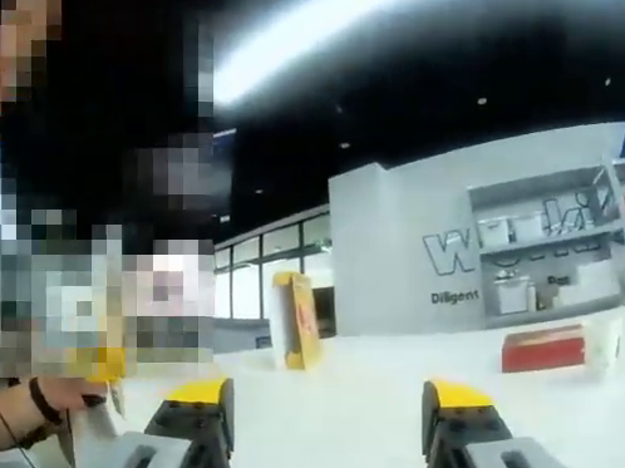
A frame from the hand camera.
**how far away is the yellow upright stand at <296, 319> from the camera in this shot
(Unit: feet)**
2.0 ft

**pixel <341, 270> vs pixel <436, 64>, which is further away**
Pixel <341, 270>

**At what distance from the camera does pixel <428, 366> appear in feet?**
1.6 ft

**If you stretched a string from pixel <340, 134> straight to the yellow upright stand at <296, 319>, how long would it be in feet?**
8.8 ft

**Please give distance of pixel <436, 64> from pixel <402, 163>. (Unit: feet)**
5.1 ft

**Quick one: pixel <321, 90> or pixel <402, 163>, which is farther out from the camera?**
Pixel <402, 163>

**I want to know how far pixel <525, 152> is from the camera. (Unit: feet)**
7.1 ft

